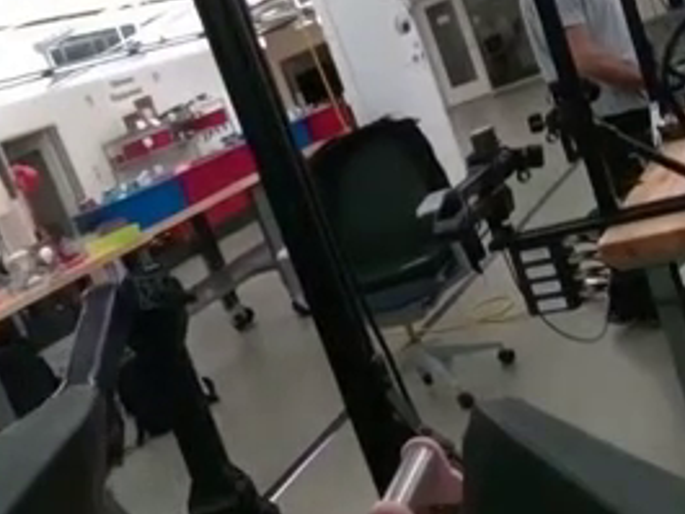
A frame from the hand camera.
nearer the camera, pixel (x=84, y=58) or pixel (x=422, y=174)	pixel (x=422, y=174)
depth of pixel (x=582, y=145) (metres)	2.1
pixel (x=16, y=65) depth value (metres)	4.9
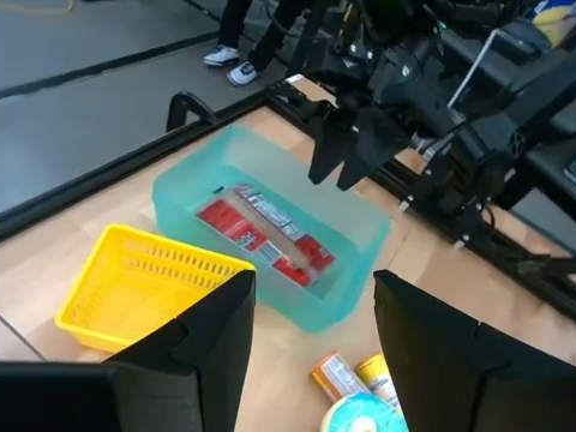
nearer the camera, pixel (x=33, y=167) or pixel (x=419, y=270)	pixel (x=419, y=270)
depth of pixel (x=503, y=263) (metres)	0.6
pixel (x=273, y=66) depth value (metres)	2.6
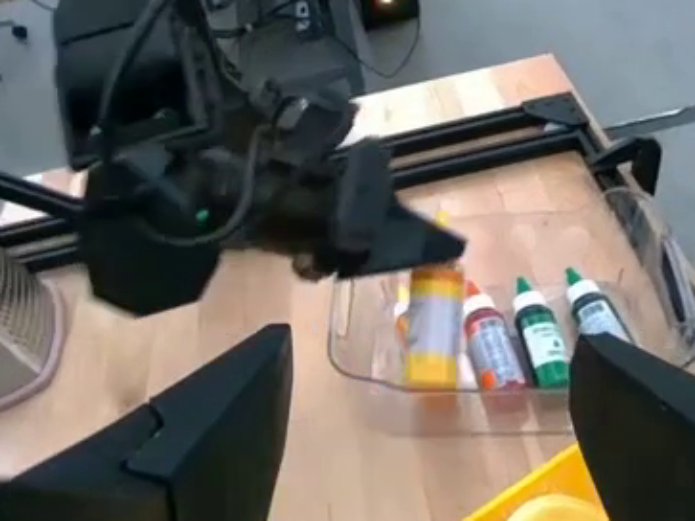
nearer the camera, pixel (x=320, y=447) or pixel (x=267, y=159)	pixel (x=267, y=159)
depth of pixel (x=598, y=345) (metres)	0.1
pixel (x=586, y=115) depth value (metres)	0.7
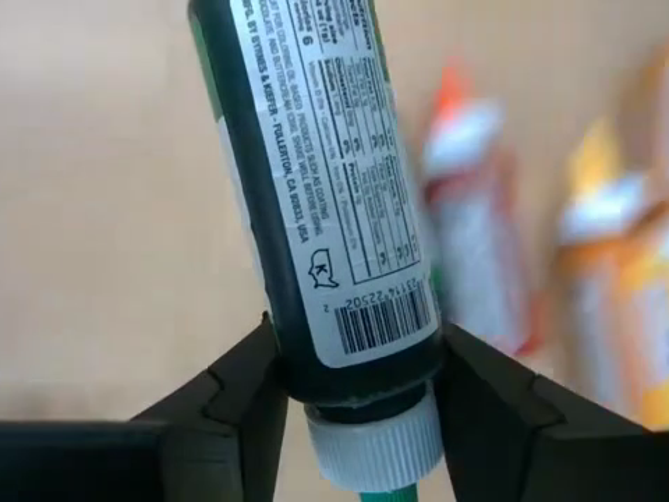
depth of pixel (x=434, y=407) (metres)	0.1
pixel (x=652, y=347) depth value (metres)	0.2
